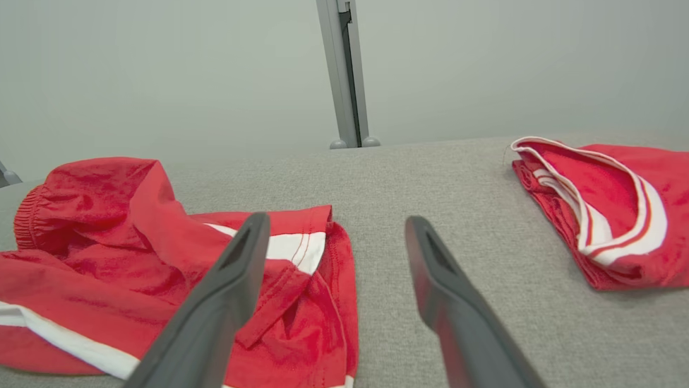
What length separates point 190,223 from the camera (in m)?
0.215

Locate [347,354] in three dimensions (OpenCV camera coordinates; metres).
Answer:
(0.002, 0.091, 0.192)

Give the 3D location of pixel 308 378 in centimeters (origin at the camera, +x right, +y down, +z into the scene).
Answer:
(-1.9, 9.9, 18.0)

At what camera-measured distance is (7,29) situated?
0.703m

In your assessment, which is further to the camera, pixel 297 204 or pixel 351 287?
pixel 297 204

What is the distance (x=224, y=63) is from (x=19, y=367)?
602 millimetres

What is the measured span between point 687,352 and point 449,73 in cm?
55.6

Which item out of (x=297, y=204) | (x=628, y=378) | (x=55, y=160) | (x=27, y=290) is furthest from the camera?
(x=55, y=160)

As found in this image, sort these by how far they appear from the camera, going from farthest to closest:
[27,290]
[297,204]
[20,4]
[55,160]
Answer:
[55,160], [20,4], [297,204], [27,290]

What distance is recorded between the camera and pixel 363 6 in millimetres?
596

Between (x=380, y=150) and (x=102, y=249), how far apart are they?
0.313 m

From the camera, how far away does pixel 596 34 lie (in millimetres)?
565

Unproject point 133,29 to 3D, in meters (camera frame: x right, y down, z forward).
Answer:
(-0.415, -0.324, 0.670)

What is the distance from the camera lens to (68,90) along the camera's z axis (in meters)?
0.767

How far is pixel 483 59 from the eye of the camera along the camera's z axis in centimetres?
61.5

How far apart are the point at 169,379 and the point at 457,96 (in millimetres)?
685

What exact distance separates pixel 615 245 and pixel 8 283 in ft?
1.318

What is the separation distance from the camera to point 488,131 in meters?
0.685

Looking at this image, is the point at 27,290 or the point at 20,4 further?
the point at 20,4

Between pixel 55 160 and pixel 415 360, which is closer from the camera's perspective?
pixel 415 360

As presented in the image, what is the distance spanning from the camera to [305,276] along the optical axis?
0.214m

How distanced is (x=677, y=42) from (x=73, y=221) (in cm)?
86.4

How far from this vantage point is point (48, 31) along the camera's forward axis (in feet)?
2.279
